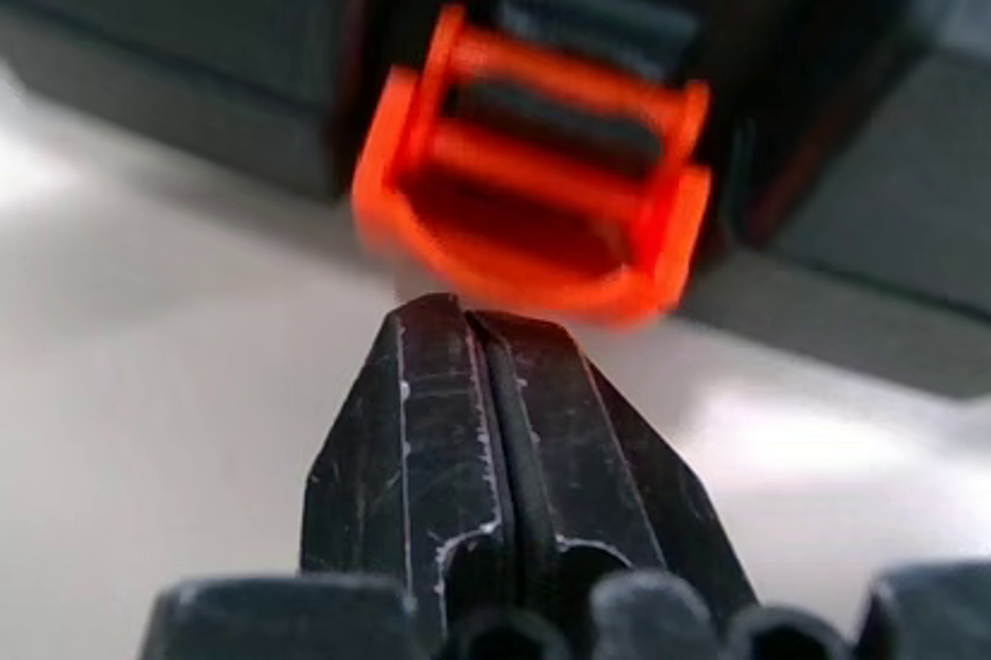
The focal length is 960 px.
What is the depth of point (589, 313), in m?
0.08
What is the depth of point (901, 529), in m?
0.10
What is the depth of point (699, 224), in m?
0.09
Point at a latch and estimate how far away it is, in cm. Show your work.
Location: (533, 174)
Endpoints: (369, 124), (699, 226)
Apparent size = √((699 - 369)² + (226 - 124)²) = 345 px
Real size ≈ 2.8 cm
Distance = focal length × real size / apparent size = 960 × 2.8 / 345 = 7.8 cm
